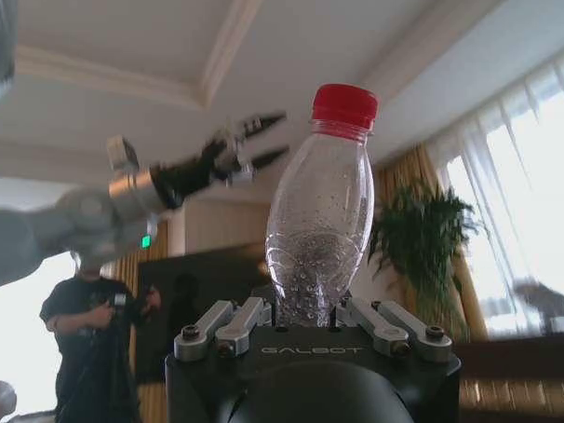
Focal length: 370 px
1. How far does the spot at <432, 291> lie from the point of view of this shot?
Somewhere near 204.0 centimetres.
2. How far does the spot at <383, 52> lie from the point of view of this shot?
Somewhere near 219.6 centimetres.
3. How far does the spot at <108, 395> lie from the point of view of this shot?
Somewhere near 187.7 centimetres.
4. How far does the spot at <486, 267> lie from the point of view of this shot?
Somewhere near 252.9 centimetres.
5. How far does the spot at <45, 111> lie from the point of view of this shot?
Somewhere near 240.8 centimetres.
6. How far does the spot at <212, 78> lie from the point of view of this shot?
Somewhere near 236.8 centimetres.
